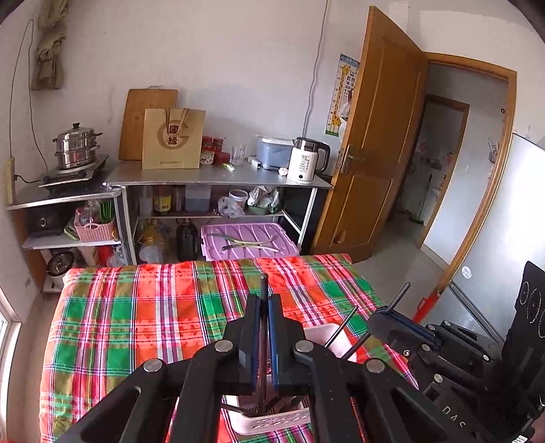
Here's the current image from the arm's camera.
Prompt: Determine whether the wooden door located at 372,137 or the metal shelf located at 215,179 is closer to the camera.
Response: metal shelf

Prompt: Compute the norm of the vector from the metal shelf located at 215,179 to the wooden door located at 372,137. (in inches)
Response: 38.8

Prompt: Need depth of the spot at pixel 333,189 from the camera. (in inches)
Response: 52.7

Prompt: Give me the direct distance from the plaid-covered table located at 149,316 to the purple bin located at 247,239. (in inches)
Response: 39.4

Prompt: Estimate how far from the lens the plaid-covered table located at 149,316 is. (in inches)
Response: 14.2

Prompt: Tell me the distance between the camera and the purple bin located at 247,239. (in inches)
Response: 53.4

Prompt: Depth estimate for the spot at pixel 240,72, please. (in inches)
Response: 47.2

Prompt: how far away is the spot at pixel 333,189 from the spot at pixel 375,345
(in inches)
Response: 41.6

